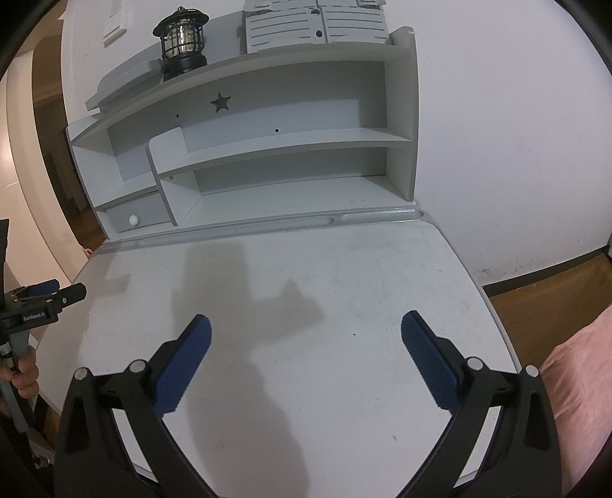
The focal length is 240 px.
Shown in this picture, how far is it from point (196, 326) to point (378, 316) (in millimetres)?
198

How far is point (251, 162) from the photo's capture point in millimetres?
515

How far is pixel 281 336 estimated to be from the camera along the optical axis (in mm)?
234

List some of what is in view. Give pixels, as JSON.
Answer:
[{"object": "black lantern", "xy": [181, 38]}]

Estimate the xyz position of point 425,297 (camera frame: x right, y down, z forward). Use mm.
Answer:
(140, 55, 247)

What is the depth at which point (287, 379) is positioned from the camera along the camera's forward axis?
19.6cm

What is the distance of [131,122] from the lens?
41.7cm

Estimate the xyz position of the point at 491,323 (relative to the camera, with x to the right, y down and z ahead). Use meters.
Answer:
(0.212, 0.083, 0.198)

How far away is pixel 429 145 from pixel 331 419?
0.626m

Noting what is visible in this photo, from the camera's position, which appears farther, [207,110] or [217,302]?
[207,110]

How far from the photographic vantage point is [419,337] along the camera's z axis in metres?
0.084

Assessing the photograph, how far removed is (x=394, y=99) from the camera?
0.375 meters

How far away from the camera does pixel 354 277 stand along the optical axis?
288mm

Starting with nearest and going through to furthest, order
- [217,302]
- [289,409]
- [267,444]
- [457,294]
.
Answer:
[267,444]
[289,409]
[457,294]
[217,302]

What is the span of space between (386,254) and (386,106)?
349mm

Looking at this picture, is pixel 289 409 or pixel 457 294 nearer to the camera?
pixel 289 409

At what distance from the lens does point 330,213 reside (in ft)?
1.350

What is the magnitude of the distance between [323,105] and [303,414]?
0.529m
